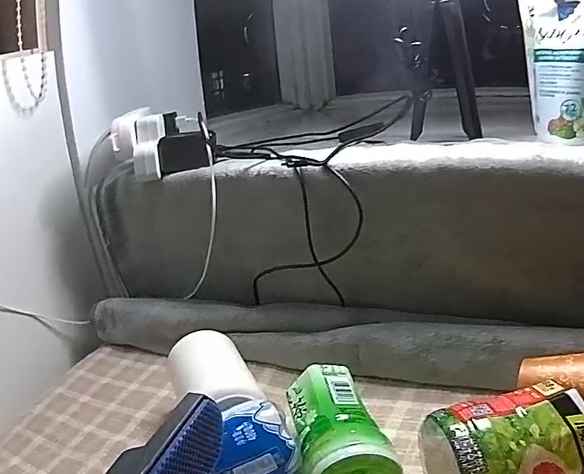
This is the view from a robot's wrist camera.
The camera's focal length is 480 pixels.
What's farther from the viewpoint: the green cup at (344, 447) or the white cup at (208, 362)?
My answer is the white cup.

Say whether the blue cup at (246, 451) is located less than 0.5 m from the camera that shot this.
Yes

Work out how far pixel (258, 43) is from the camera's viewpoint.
1.129 m.

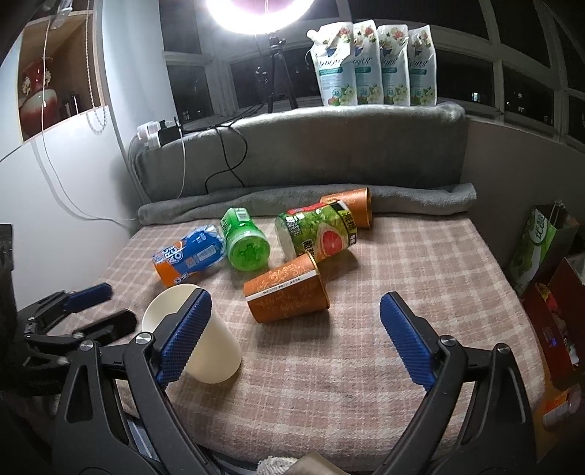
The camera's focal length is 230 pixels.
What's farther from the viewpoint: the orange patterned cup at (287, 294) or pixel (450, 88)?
My answer is pixel (450, 88).

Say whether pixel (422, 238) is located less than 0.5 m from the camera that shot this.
Yes

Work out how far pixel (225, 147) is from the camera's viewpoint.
0.442 m.

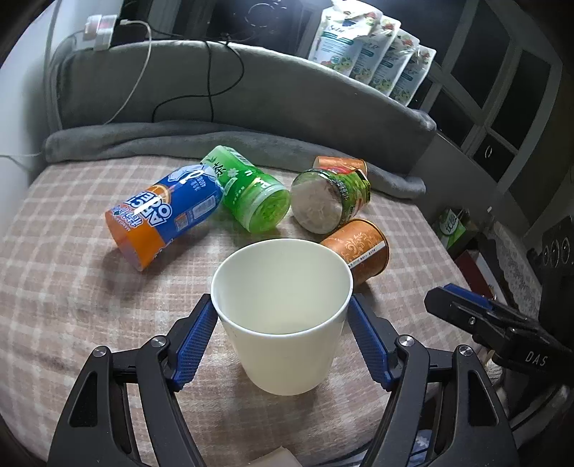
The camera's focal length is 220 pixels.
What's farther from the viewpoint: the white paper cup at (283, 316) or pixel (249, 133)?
My answer is pixel (249, 133).

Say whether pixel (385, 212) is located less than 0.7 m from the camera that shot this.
Yes

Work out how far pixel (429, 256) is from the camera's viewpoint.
0.346 m.

